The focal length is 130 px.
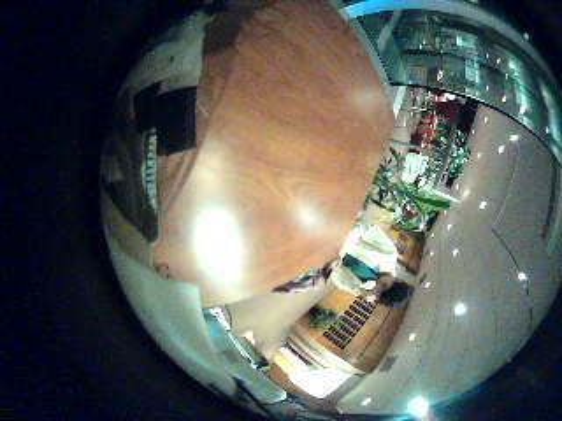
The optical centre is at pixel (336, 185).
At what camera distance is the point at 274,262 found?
241mm

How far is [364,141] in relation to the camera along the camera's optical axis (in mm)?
331

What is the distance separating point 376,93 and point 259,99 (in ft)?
0.96

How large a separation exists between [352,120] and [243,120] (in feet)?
0.69

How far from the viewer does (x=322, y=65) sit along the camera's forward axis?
0.16 metres

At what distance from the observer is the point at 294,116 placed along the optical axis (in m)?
0.17

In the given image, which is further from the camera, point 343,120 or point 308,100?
point 343,120

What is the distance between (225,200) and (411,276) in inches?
281.55

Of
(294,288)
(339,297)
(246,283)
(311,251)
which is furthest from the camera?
(339,297)

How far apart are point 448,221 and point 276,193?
22.806 feet

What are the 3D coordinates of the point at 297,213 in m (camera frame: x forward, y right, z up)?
(0.244, -0.075, -0.053)

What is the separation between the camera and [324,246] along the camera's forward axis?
0.38 meters

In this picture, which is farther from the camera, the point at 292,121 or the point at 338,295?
the point at 338,295

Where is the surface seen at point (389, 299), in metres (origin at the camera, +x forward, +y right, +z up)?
(0.606, 0.317, -0.693)

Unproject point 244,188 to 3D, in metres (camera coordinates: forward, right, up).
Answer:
(0.150, -0.120, -0.004)

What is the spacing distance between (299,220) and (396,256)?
871 mm

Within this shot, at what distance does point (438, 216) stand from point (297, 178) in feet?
25.72

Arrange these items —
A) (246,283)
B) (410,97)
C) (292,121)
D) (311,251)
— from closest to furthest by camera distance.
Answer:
(292,121), (246,283), (311,251), (410,97)

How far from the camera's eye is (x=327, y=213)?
0.33 metres

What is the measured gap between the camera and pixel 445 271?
3344mm

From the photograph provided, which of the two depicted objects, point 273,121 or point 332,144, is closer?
point 273,121

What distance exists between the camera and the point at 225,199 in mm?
133

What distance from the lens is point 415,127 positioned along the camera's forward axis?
3.68 meters
